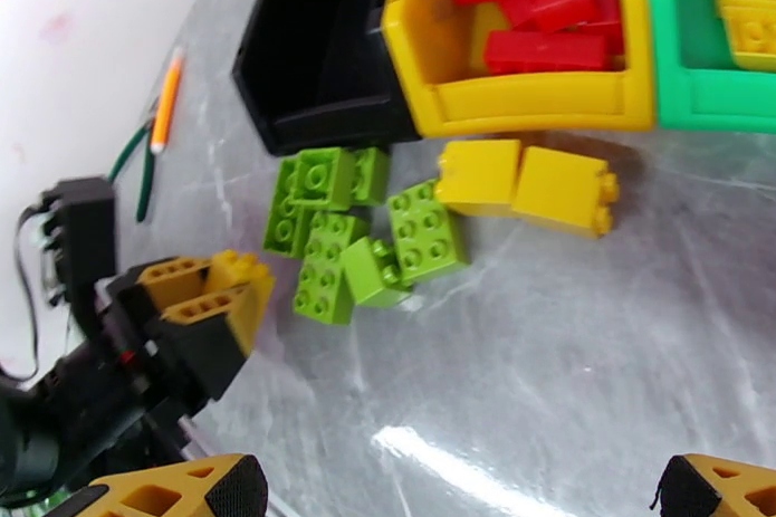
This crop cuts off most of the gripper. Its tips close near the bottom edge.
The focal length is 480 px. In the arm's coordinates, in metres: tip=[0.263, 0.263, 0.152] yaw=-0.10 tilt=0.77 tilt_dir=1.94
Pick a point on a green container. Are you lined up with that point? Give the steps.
Green container: pixel (705, 93)
Spot straight below the gripper: (581, 404)
Offset right in the image ≈ 0.073 m
Offset up in the image ≈ 0.132 m
Image right, in the arm's axes = (cos(yaw), sin(yaw)) = (cos(-0.10), sin(-0.10)) = (0.995, -0.100)
Image up, in the arm's axes = (-sin(yaw), cos(yaw)) = (0.100, 0.995)
Move = offset right * image right + offset up * image up = 0.073 * (0.995, -0.100) + 0.132 * (0.100, 0.995) = (0.086, 0.124) m
Target = tip + move = (0.263, 0.263) + (0.086, 0.124) = (0.349, 0.387) m
Distance to move = sqrt(0.086^2 + 0.124^2) = 0.151 m
Lined up (within 0.02 m)? 0.151 >= 0.02, so no
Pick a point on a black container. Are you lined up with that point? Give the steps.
Black container: pixel (314, 74)
Spot straight below the gripper: (581, 404)
Offset right in the image ≈ -0.171 m
Offset up in the image ≈ 0.221 m
Image right, in the arm's axes = (cos(yaw), sin(yaw)) = (cos(-0.10), sin(-0.10)) = (0.995, -0.100)
Image up, in the arm's axes = (-sin(yaw), cos(yaw)) = (0.100, 0.995)
Move = offset right * image right + offset up * image up = -0.171 * (0.995, -0.100) + 0.221 * (0.100, 0.995) = (-0.148, 0.237) m
Target = tip + move = (0.263, 0.263) + (-0.148, 0.237) = (0.115, 0.500) m
Distance to move = sqrt((-0.148)^2 + 0.237^2) = 0.279 m
Lined up (within 0.02 m)? 0.279 >= 0.02, so no
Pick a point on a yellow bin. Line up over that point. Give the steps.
Yellow bin: pixel (436, 38)
Spot straight below the gripper: (581, 404)
Offset right in the image ≈ -0.054 m
Offset up in the image ≈ 0.188 m
Image right, in the arm's axes = (cos(yaw), sin(yaw)) = (cos(-0.10), sin(-0.10)) = (0.995, -0.100)
Image up, in the arm's axes = (-sin(yaw), cos(yaw)) = (0.100, 0.995)
Move = offset right * image right + offset up * image up = -0.054 * (0.995, -0.100) + 0.188 * (0.100, 0.995) = (-0.035, 0.192) m
Target = tip + move = (0.263, 0.263) + (-0.035, 0.192) = (0.228, 0.455) m
Distance to move = sqrt((-0.035)^2 + 0.192^2) = 0.195 m
Lined up before moving (within 0.02 m)? 0.195 >= 0.02, so no
